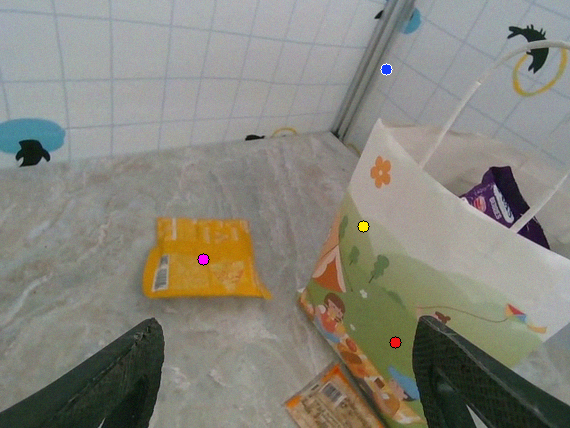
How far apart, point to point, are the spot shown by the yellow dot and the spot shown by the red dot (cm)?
10.9 centimetres
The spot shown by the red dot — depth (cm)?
31.2 centimetres
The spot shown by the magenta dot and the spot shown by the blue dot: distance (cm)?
58.2 centimetres
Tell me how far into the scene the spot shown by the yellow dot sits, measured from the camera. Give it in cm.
31.4 centimetres
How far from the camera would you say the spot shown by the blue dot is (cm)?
74.7 centimetres
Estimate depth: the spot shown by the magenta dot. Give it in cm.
43.0 centimetres
